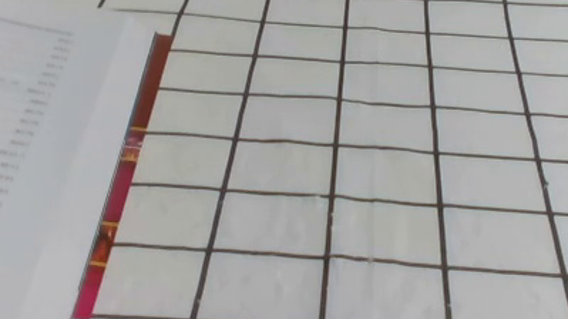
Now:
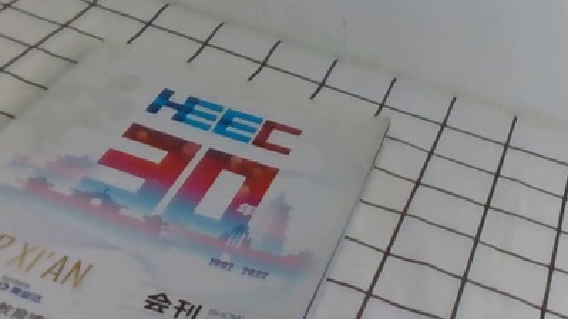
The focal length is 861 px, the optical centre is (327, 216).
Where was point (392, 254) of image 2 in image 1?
[242, 139]
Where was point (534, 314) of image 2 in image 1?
[427, 161]
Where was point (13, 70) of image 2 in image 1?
out of view
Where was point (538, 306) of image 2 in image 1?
[430, 152]
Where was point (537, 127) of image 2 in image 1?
out of view
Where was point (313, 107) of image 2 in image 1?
[108, 4]
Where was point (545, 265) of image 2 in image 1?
[425, 106]
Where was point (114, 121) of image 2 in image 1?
out of view
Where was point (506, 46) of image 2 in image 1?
out of view
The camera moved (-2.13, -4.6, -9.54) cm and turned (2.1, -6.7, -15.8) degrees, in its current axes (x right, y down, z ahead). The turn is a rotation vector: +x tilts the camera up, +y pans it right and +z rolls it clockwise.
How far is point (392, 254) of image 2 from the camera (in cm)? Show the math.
Match in image 1: (242, 139)
Lens distortion: small
With the camera's turn undone = (242, 139) rotated by (-2.1, 6.7, 15.8) degrees = (361, 164)
Parallax in y = 164 − 254 = -90 px
Pixels from centre = 164 − 216 = -52 px
Depth = (focal length × move down − pixels from centre × move ahead) ÷ parallax = (861 × (-4.6) − (-52) × (-9.54)) ÷ (-90) = (-3960.6 − 496.08) ÷ (-90) = -4456.68 ÷ (-90) = 49.5 cm
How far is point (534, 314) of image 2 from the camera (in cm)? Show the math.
Match in image 1: (427, 161)
Lens distortion: small
With the camera's turn undone = (427, 161) rotated by (-2.1, 6.7, 15.8) degrees = (537, 235)
Parallax in y = 235 − 314 = -79 px
Pixels from centre = 235 − 216 = 19 px
Depth = (focal length × move down − pixels from centre × move ahead) ÷ parallax = (861 × (-4.6) − 19 × (-9.54)) ÷ (-79) = (-3960.6 − (-181.26)) ÷ (-79) = -3779.34 ÷ (-79) = 47.8 cm
